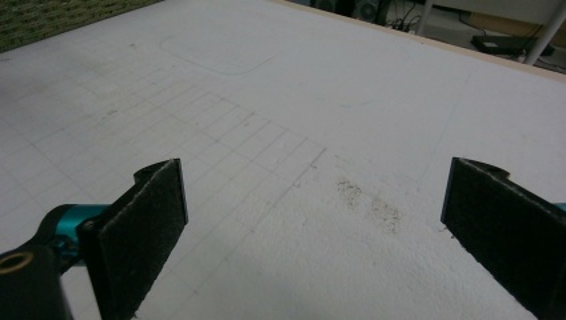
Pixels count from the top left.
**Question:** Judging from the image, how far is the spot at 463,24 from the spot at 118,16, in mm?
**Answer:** 2471

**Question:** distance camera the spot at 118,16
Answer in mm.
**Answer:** 435

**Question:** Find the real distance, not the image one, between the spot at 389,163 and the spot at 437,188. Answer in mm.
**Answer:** 39

